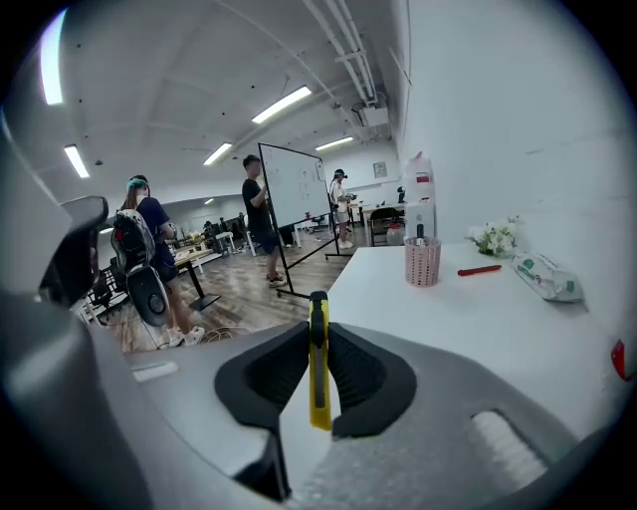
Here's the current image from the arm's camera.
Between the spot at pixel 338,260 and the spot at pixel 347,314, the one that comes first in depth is the spot at pixel 347,314.
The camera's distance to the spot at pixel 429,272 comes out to 1 ft.
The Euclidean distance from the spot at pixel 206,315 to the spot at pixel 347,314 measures 7 ft.
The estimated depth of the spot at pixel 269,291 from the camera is 7 ft.
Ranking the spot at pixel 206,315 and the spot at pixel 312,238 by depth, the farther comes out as the spot at pixel 312,238.
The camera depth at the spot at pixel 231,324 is 5 ft.
